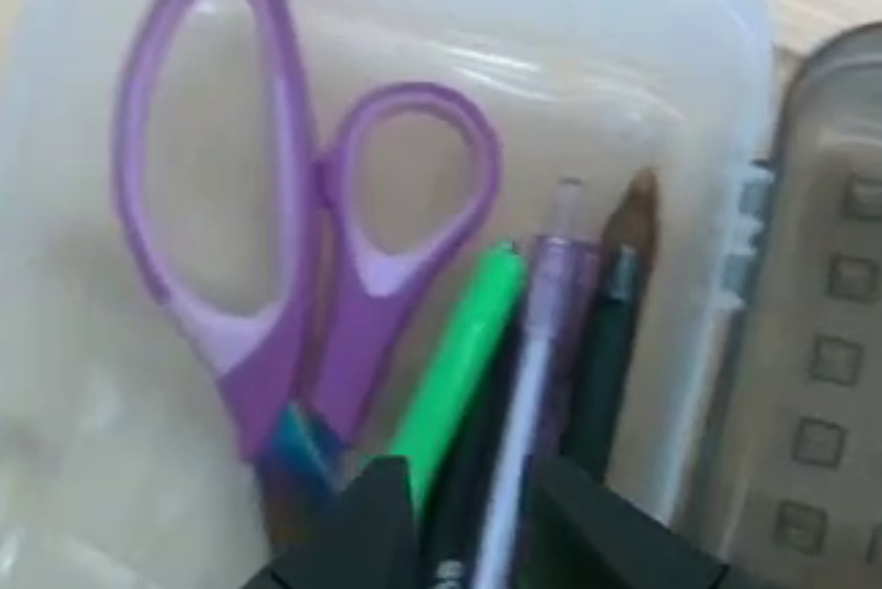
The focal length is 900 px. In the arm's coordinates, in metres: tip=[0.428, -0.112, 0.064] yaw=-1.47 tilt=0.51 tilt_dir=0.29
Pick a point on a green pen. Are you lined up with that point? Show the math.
Green pen: pixel (458, 384)
Going straight down, the gripper lands at: (483, 495)
Error right in the picture ≈ -0.005 m
Error up in the picture ≈ 0.021 m
Picture right, in the arm's axes = (cos(yaw), sin(yaw)) = (cos(-1.47), sin(-1.47)) = (0.101, -0.995)
Picture up, in the arm's axes = (-sin(yaw), cos(yaw)) = (0.995, 0.101)
Move = error right × picture right + error up × picture up = -0.005 × (0.101, -0.995) + 0.021 × (0.995, 0.101) = (0.020, 0.007) m
New position = tip + move = (0.428, -0.112) + (0.020, 0.007) = (0.448, -0.105) m
Distance to move = √(0.020² + 0.007²) = 0.021 m
Lined up (within 0.02 m)? 0.021 ≥ 0.02, so no
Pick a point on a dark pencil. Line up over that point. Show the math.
Dark pencil: pixel (614, 316)
Going straight down, the gripper lands at: (483, 495)
Error right in the picture ≈ 0.026 m
Error up in the picture ≈ 0.035 m
Picture right, in the arm's axes = (cos(yaw), sin(yaw)) = (cos(-1.47), sin(-1.47)) = (0.101, -0.995)
Picture up, in the arm's axes = (-sin(yaw), cos(yaw)) = (0.995, 0.101)
Move = error right × picture right + error up × picture up = 0.026 × (0.101, -0.995) + 0.035 × (0.995, 0.101) = (0.037, -0.022) m
New position = tip + move = (0.428, -0.112) + (0.037, -0.022) = (0.465, -0.134) m
Distance to move = √(0.037² + (-0.022)²) = 0.043 m
Lined up to begin with (within 0.02 m)? 0.043 ≥ 0.02, so no
